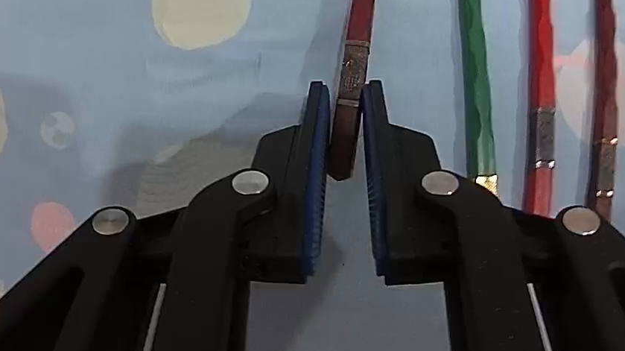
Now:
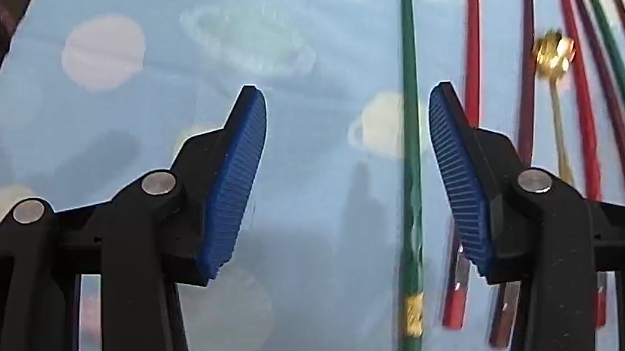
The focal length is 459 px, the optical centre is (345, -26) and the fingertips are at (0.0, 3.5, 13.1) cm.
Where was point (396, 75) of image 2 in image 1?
out of view
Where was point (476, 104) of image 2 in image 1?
out of view
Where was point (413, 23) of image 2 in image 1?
out of view
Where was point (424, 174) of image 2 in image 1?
[485, 15]
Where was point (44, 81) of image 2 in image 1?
out of view
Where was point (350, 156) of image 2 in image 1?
out of view
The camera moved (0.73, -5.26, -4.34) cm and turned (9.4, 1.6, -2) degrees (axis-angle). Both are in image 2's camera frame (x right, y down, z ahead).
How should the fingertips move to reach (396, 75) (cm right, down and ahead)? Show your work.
Same point in image 1: out of view, so can't triangulate
Estimated depth ~ 22.5 cm
Right of the camera ~ 2.6 cm
Down from the camera ~ 5.1 cm
Offset = (right, down, depth) - fingertips = (2.6, 5.1, 22.5) - (0.0, 3.5, 13.1) = (2.6, 1.6, 9.4) cm
Would the fingertips close on that exact spot? no
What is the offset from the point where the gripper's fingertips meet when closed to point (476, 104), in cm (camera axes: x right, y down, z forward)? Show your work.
Same point in image 1: out of view, so can't triangulate
Estimated depth ~ 21.6 cm
Right of the camera ~ 6.5 cm
Down from the camera ~ 6.5 cm
Offset = (right, down, depth) - fingertips = (6.5, 6.5, 21.6) - (0.0, 3.5, 13.1) = (6.5, 3.0, 8.5) cm
Would the fingertips close on that exact spot? no
